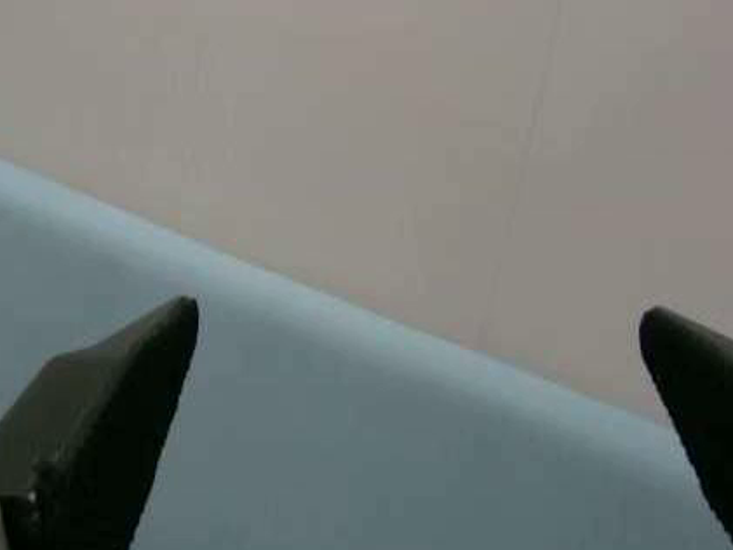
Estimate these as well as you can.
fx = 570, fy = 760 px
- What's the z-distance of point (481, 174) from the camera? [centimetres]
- 78.7 centimetres
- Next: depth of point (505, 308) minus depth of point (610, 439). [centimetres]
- 40.7 centimetres
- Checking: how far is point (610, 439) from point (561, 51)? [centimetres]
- 49.7 centimetres
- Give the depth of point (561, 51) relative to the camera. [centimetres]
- 76.6 centimetres
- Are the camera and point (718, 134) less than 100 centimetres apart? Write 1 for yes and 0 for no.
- 1
